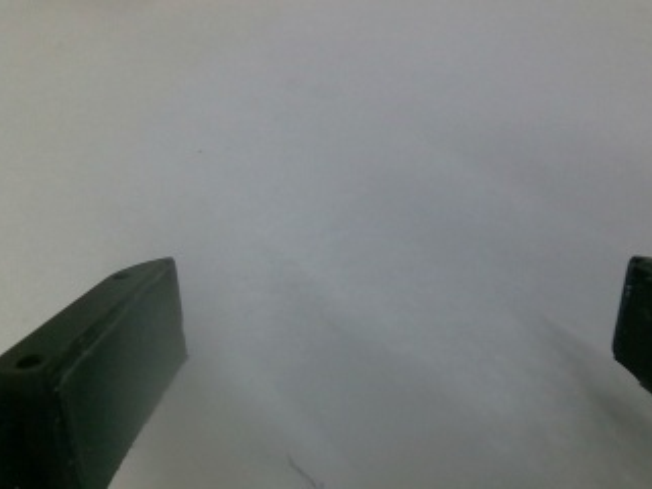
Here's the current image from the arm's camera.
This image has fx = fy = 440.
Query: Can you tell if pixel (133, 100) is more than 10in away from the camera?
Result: no
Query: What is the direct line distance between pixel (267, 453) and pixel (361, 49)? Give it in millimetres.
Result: 150
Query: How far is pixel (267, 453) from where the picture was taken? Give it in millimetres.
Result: 110
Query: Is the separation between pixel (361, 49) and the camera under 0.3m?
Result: yes
